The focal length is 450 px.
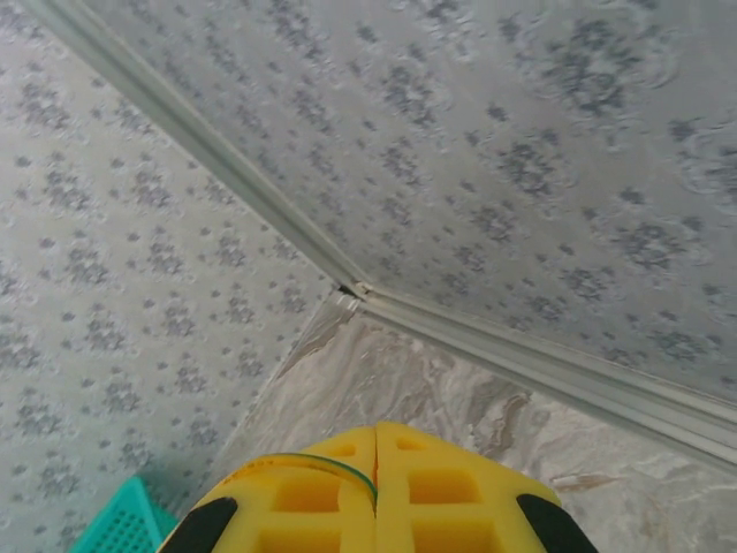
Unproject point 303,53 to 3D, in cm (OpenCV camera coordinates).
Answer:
(-4.5, -15.2, 30.4)

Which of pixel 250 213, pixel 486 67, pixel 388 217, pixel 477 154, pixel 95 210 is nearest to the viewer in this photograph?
pixel 486 67

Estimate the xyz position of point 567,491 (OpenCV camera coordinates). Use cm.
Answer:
(16.1, 17.6, 36.5)

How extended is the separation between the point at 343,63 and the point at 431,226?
18.1 cm

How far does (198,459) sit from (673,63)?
0.694 m

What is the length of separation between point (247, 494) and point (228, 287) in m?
0.591

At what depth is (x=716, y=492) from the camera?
1.025 ft

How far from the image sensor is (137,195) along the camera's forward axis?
534mm

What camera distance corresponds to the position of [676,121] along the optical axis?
18.9 cm

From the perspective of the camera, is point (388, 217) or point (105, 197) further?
point (105, 197)

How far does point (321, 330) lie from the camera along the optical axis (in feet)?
2.207

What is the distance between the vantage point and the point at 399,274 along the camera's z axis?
0.621 metres

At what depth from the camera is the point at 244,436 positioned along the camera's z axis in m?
0.640

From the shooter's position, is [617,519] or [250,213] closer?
[617,519]

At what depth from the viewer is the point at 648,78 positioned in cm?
18.0

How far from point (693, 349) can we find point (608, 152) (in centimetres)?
20.8

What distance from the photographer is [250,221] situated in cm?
63.0

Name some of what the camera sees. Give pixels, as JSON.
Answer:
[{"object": "thin strand", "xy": [311, 461]}]
